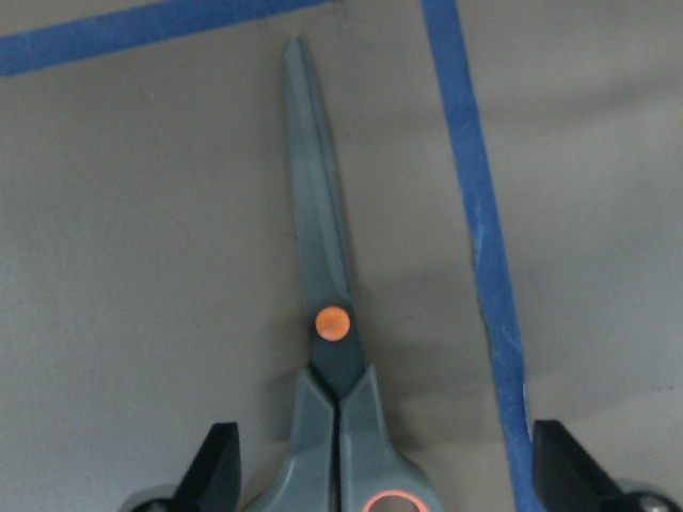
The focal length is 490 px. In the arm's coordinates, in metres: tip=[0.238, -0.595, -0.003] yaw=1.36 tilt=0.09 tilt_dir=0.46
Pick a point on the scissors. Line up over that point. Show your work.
Scissors: pixel (343, 466)
Where the gripper would land: (382, 434)
Offset right in the image ≈ -0.013 m
Offset up in the image ≈ -0.006 m
Image right, in the arm's axes = (cos(yaw), sin(yaw)) = (cos(1.36), sin(1.36)) = (0.209, 0.978)
Image up, in the arm's axes = (-sin(yaw), cos(yaw)) = (-0.978, 0.209)
Move = offset right · image right + offset up · image up = -0.013 · (0.209, 0.978) + (-0.006) · (-0.978, 0.209) = (0.003, -0.014) m
Target = tip + move = (0.238, -0.595) + (0.003, -0.014) = (0.241, -0.609) m
Distance to move = √(0.003² + (-0.014)²) = 0.014 m
Lined up before moving (within 0.02 m)? 0.014 < 0.02, so yes
